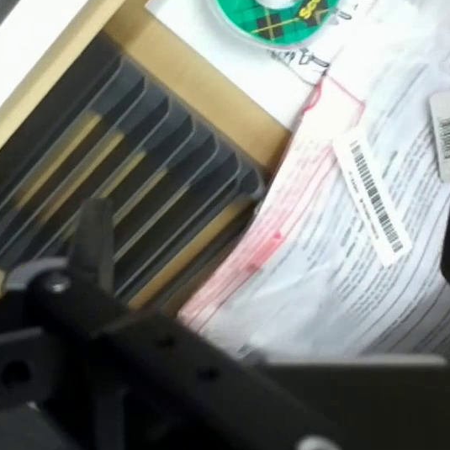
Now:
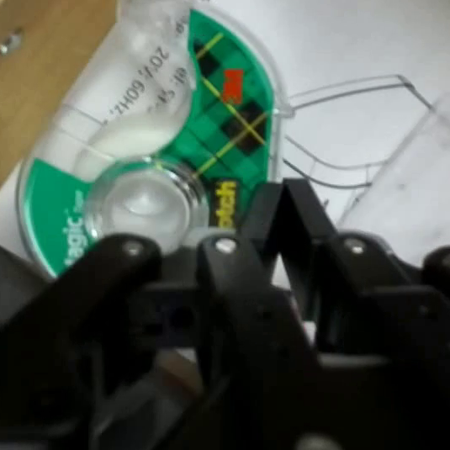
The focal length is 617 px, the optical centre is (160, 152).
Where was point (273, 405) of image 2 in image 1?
on the gripper
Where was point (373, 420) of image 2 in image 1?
on the gripper
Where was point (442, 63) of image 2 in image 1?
out of view
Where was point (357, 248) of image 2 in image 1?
on the gripper
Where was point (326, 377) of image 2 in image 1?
on the gripper
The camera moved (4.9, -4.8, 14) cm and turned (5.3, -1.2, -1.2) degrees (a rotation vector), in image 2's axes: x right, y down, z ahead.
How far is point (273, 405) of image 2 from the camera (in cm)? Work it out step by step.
Match in image 1: it moves with the camera, so can't triangulate
Depth by eye: about 7.6 cm
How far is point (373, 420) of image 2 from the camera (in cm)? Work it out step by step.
Match in image 1: it moves with the camera, so can't triangulate
Depth by eye: about 8.2 cm
